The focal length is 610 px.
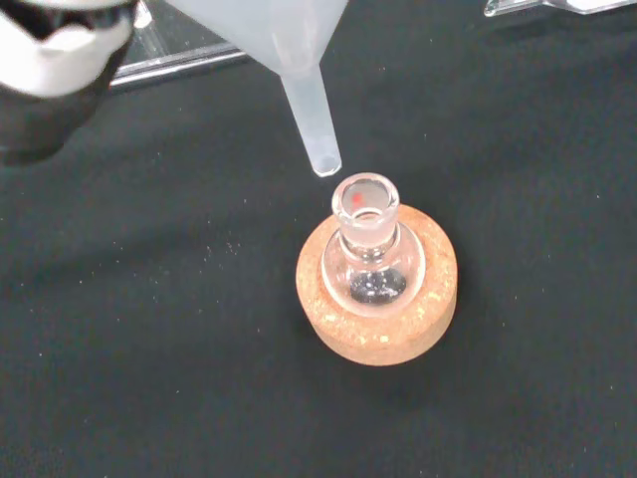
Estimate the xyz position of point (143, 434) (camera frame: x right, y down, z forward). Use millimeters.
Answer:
(-89, 98, 308)

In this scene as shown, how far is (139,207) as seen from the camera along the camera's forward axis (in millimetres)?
378

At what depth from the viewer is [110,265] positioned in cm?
36.1

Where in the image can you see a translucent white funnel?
(300,70)

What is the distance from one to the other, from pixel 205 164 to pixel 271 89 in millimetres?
70

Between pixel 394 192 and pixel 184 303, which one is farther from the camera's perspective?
pixel 184 303

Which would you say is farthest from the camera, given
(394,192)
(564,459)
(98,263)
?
(98,263)

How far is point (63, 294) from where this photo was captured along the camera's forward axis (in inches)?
14.04

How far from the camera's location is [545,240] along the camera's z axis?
1.054 ft

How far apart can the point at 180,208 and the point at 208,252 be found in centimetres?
3.8

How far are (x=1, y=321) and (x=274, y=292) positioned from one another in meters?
0.161

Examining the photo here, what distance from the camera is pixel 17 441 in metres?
0.317

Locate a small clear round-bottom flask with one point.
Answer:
(370, 257)

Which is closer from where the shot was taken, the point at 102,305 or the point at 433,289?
the point at 433,289

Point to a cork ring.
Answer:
(378, 329)

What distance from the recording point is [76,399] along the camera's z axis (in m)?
0.323

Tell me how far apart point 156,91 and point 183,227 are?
118 millimetres

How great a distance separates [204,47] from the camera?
0.437 meters

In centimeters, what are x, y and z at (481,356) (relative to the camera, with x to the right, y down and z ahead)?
(7.8, 5.7, 29.7)

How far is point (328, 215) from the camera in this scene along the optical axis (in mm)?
352
